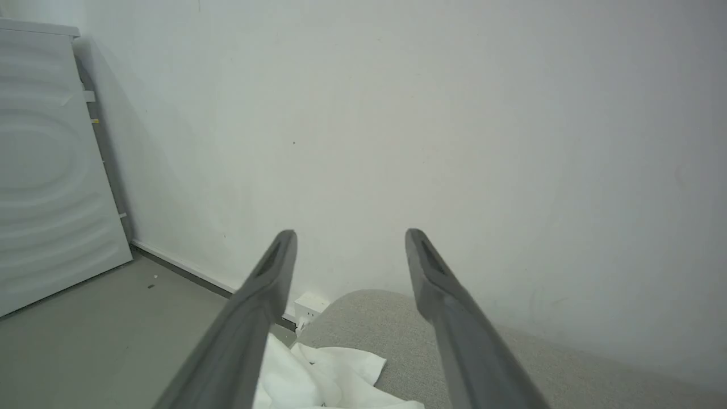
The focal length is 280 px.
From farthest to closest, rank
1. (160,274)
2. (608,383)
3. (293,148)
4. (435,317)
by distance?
(160,274) > (293,148) > (608,383) > (435,317)

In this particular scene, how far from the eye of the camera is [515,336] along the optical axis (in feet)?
1.237

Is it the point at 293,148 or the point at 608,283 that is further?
the point at 293,148

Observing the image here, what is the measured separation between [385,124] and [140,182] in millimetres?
946

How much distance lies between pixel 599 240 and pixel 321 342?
0.427 meters

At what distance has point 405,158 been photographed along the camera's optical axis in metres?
0.504

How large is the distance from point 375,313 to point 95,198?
1.104 metres

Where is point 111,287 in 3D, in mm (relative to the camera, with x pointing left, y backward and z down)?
(917, -997, 328)

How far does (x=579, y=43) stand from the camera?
0.343 meters

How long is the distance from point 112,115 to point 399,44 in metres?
1.024

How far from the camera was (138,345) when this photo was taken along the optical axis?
773 millimetres

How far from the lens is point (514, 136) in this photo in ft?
1.354

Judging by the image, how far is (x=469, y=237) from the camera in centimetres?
49.8

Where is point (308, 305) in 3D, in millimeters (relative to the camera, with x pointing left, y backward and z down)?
(135, -726, 279)

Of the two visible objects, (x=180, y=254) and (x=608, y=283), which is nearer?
(x=608, y=283)

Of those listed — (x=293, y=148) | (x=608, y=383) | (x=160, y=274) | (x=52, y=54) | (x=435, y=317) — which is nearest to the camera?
(x=435, y=317)

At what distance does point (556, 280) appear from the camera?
0.451m

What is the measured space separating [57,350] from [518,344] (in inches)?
45.76

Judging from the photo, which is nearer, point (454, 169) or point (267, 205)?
point (454, 169)

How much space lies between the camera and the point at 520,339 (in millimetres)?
371

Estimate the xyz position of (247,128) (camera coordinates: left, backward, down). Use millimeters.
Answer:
(265, -652, -165)

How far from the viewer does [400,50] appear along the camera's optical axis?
44.6 cm

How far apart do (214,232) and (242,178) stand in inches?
9.93
